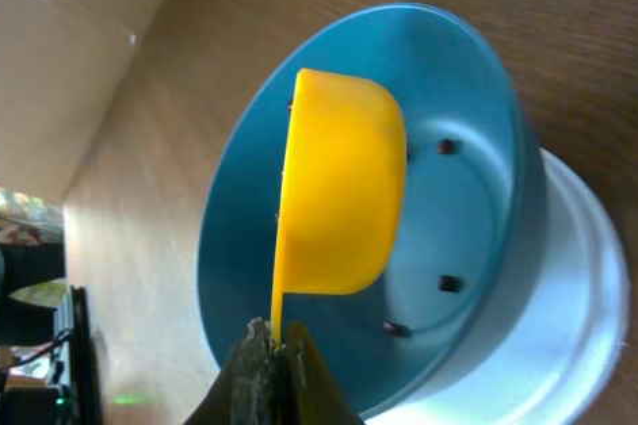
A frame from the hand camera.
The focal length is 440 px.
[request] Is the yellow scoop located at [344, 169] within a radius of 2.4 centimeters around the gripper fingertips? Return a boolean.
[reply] False
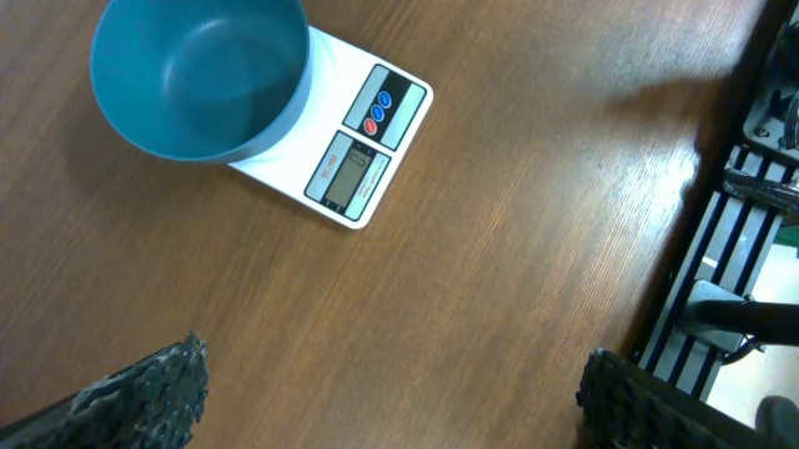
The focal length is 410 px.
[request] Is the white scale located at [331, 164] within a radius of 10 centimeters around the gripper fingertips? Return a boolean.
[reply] False
